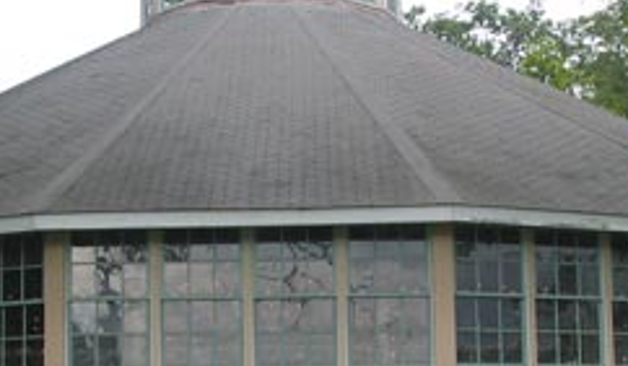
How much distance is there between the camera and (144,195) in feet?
69.8

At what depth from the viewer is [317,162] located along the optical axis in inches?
877

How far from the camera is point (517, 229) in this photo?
865 inches

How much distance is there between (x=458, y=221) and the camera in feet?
69.0

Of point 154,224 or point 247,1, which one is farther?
point 247,1

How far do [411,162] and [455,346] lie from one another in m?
2.55

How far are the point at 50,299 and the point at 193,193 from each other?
90.7 inches

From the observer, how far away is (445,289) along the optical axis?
2125 cm

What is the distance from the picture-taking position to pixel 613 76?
4478 cm

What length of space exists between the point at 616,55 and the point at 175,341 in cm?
2883

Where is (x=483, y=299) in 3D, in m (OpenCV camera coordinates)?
(2.20, 1.51, 21.71)

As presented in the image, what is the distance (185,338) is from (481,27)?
127 ft

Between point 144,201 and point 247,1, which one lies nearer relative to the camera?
point 144,201

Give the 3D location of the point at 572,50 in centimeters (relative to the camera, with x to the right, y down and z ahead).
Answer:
(839, -430, 5411)

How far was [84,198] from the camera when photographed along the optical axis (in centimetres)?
2125

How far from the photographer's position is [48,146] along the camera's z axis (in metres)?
24.2

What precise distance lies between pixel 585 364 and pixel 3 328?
768 cm

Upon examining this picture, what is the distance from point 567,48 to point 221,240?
34.9 m

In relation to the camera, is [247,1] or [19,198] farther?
[247,1]

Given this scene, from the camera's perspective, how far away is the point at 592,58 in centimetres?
5185

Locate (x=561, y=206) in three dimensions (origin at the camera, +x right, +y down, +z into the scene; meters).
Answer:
(3.22, 0.30, 21.74)
